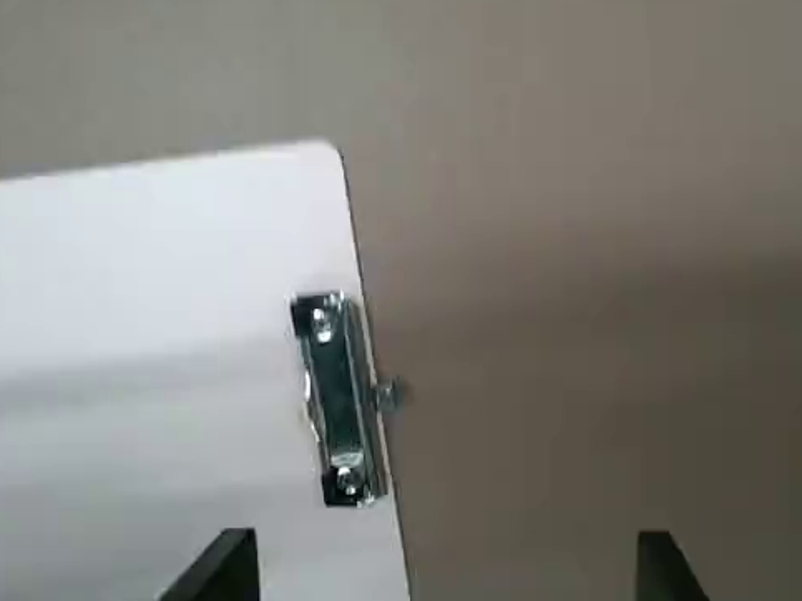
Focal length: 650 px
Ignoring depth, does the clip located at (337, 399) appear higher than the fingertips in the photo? yes
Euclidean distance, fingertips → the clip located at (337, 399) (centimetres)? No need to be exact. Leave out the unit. 13
